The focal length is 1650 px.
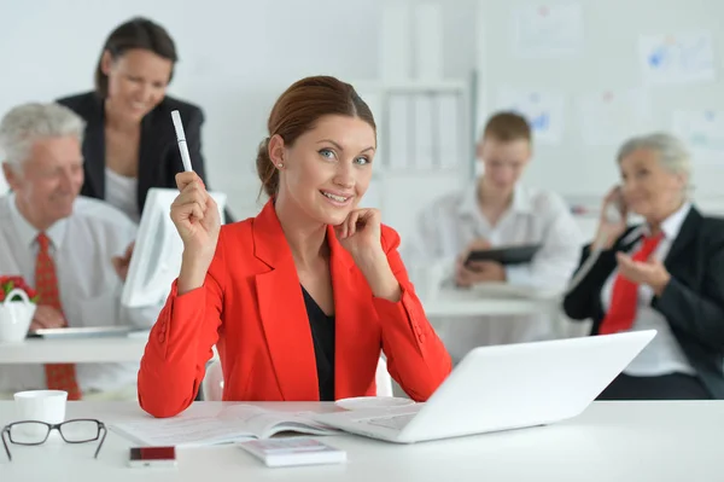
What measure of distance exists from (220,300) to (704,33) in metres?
5.72

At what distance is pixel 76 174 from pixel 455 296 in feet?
5.89

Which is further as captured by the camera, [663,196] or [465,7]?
[465,7]

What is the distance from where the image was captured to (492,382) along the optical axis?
6.98 ft

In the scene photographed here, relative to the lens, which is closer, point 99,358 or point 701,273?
point 99,358

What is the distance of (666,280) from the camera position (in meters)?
4.99

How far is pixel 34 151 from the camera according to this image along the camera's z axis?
4934 mm

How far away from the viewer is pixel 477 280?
20.9 feet

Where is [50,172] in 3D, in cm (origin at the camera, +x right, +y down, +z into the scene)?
(-93, -20, 491)

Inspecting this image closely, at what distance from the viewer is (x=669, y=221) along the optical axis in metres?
5.28

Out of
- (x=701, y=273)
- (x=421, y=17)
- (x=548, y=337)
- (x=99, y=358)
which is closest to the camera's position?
(x=99, y=358)

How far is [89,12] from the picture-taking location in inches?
334

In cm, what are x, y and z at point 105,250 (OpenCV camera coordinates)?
(-76, 3, 489)

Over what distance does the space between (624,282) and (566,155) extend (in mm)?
3011

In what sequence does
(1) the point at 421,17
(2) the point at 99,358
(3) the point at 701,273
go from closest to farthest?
(2) the point at 99,358, (3) the point at 701,273, (1) the point at 421,17

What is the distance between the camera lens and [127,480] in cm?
191

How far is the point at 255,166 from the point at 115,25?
17.3 ft

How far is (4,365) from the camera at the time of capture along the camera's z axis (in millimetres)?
4648

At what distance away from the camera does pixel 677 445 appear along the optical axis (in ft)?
7.31

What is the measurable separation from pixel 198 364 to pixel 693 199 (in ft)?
18.8

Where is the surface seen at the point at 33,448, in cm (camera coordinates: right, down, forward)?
(-43, 27, 219)

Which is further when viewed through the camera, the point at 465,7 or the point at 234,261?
the point at 465,7

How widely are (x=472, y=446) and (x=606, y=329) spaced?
10.9 ft
